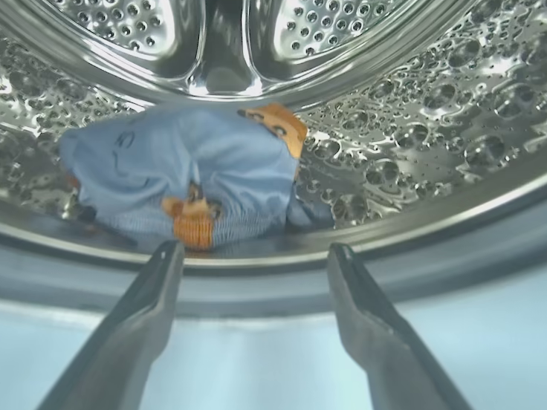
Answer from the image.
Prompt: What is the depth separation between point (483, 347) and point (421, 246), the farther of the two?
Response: 2.1 cm.

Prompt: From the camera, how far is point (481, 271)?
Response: 13.2 cm.

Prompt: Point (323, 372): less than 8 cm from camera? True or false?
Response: False.

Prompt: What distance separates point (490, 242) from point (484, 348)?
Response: 3.7 cm.

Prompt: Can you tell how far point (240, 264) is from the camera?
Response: 14.9 cm.

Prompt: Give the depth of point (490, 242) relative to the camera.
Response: 13.2 cm.

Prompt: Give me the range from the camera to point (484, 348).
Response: 12.5 cm.

